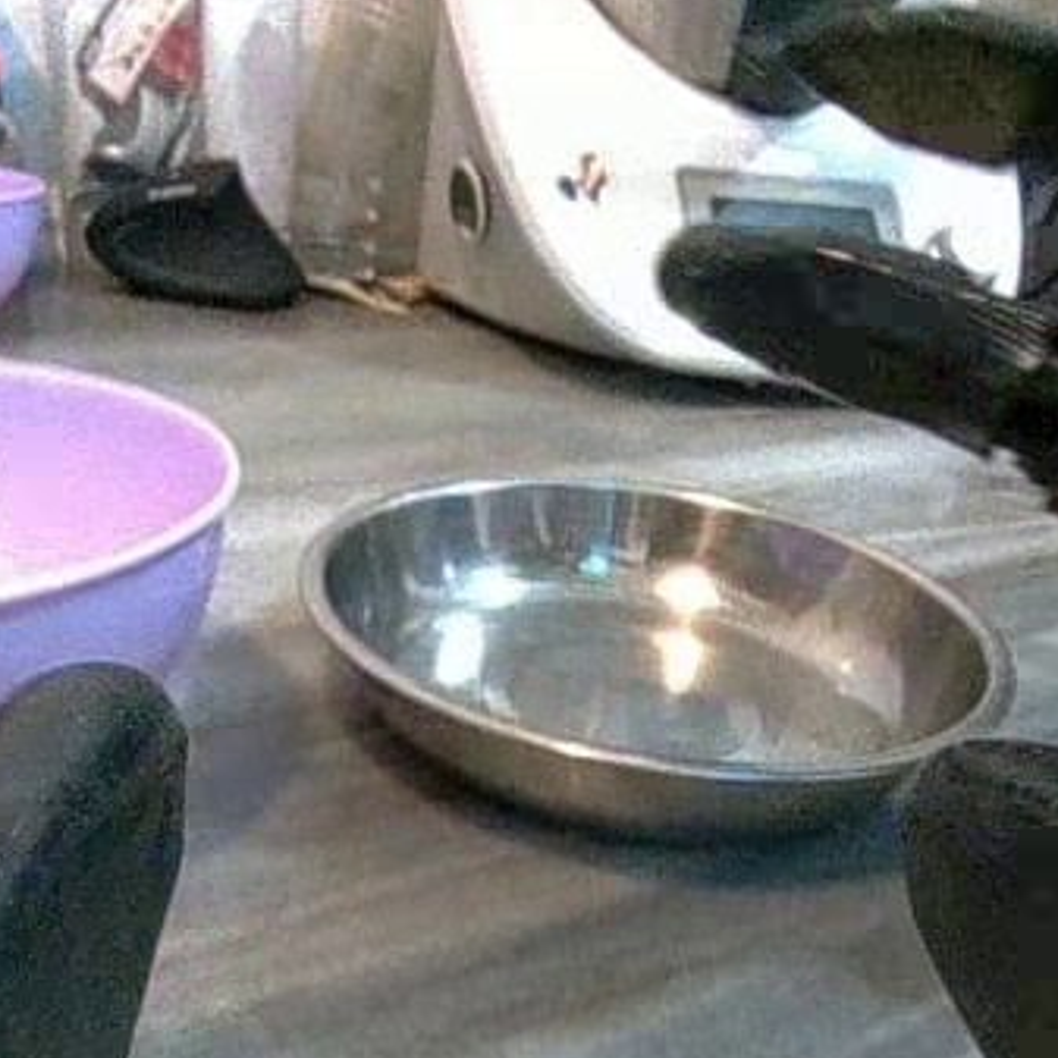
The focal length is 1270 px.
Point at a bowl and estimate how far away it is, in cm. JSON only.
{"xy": [642, 660], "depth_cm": 30.4}
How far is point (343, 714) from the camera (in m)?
0.281
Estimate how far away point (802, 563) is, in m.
0.324
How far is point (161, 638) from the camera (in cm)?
21.5
